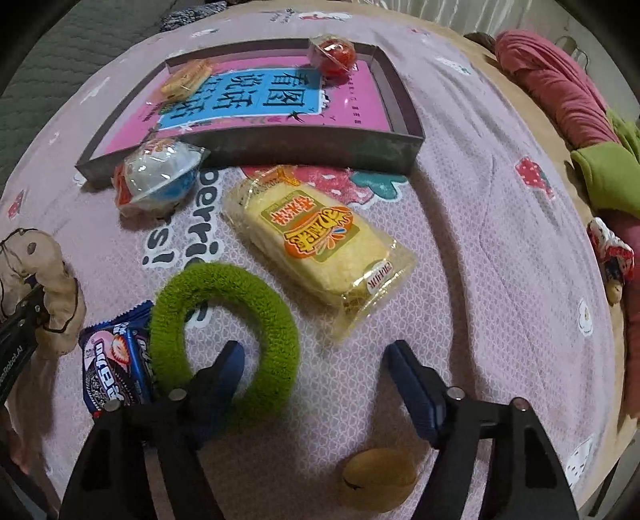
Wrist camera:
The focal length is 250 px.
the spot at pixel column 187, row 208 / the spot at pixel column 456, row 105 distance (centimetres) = 31.1
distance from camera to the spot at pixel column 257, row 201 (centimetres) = 11.5
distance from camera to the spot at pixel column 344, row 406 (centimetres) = 10.1
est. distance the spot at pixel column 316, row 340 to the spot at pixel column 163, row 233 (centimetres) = 11.8
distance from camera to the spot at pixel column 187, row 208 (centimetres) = 14.4
